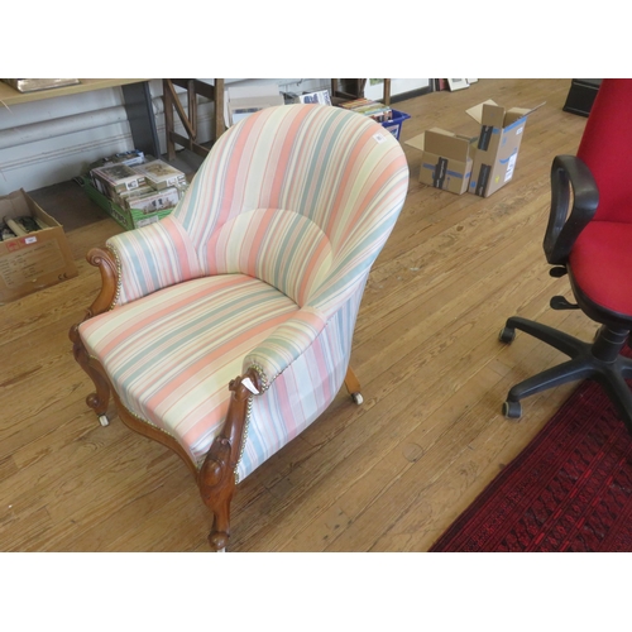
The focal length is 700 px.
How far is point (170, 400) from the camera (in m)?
1.579
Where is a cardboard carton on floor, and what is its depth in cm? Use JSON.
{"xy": [496, 145], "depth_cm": 298.8}
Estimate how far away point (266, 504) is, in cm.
185.2
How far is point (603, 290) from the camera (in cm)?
175.3
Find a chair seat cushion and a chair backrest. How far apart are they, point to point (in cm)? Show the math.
Chair seat cushion: pixel (186, 350), depth ≈ 167.6 cm
Chair backrest: pixel (297, 196), depth ≈ 180.2 cm
Gap across the image ≈ 47.2 cm
Depth gap = 180.2 − 167.6 = 12.6 cm
Total distance = √(gap across the image² + depth gap²) = √(47.2² + 12.6²) = 48.9 cm
